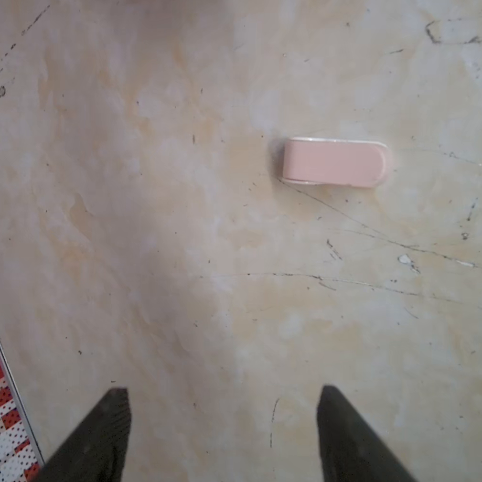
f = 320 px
Prompt: remaining fingertip advance to the pink stapler at pixel (321,160), in cm? Reply in plain English.
Response: The remaining forward travel before the fingers are even with the pink stapler at pixel (321,160) is 11.8 centimetres.

Prompt: what correction lines the end effector up with the pink stapler at pixel (321,160)? horizontal and vertical
(in cm) Reply in plain English.
Response: To face the pink stapler at pixel (321,160) head-on, the hand should translate 5.7 centimetres to the right and 3.3 centimetres up.

